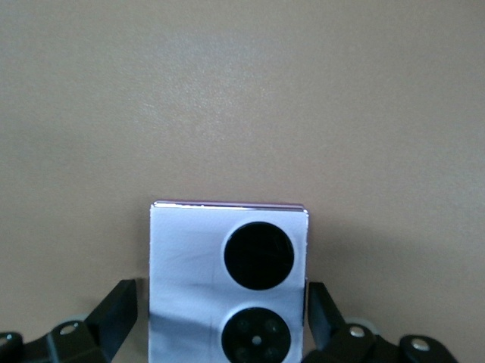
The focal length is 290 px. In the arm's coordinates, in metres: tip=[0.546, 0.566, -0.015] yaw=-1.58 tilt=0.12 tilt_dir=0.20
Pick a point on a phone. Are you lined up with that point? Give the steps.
Phone: pixel (228, 261)
Spot straight below the gripper: (225, 289)
Gap right in the picture: about 0.005 m
Gap up in the picture: about 0.023 m
Picture right, in the arm's axes = (cos(yaw), sin(yaw)) = (cos(-1.58), sin(-1.58)) = (-0.009, -1.000)
Picture up, in the arm's axes = (-sin(yaw), cos(yaw)) = (1.000, -0.009)
Move = gap right * picture right + gap up * picture up = 0.005 * (-0.009, -1.000) + 0.023 * (1.000, -0.009) = (0.023, -0.005) m
Goal = tip + move = (0.546, 0.566) + (0.023, -0.005) = (0.569, 0.561) m
Distance to move = sqrt(0.023^2 + (-0.005)^2) = 0.024 m
Lined up (within 0.02 m)? 0.024 >= 0.02, so no
